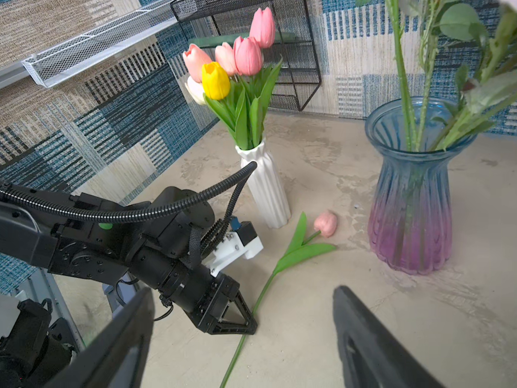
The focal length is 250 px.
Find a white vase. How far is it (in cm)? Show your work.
Position in the image: (264, 181)
Endpoints: (250, 189), (279, 179)
Apparent span = √((279 − 250)² + (189 − 179)²) = 31 px
Actual span ≈ 5.6 cm
Depth = focal length × actual span ÷ apparent span = 250 × 5.6 ÷ 31 = 45.2 cm
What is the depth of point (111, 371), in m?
0.066
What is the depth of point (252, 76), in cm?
35.1
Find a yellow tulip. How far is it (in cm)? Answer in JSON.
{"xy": [216, 84], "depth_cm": 31.0}
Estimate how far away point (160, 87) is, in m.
0.815
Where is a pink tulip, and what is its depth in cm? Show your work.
Position in the image: (246, 50)
Endpoints: (234, 57), (261, 54)
Apparent span = √((261 − 234)² + (57 − 54)²) = 27 px
Actual span ≈ 3.5 cm
Depth = focal length × actual span ÷ apparent span = 250 × 3.5 ÷ 27 = 32.4 cm
